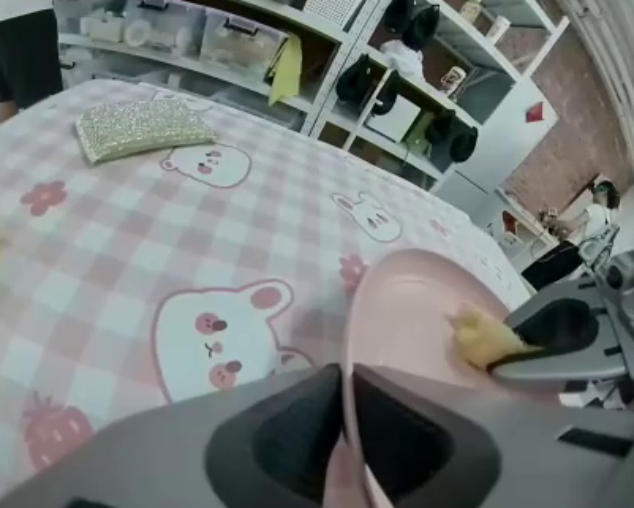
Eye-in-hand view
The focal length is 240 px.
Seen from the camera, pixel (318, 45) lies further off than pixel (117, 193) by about 109.5 cm.
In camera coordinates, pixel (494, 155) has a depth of 137.0 cm.
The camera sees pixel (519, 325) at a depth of 15.4 cm.
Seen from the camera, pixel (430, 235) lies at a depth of 30.9 cm.
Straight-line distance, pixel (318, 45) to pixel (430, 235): 162.7 cm.
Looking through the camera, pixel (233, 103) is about 117.9 cm away.
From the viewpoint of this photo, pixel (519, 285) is 36.3 cm away.
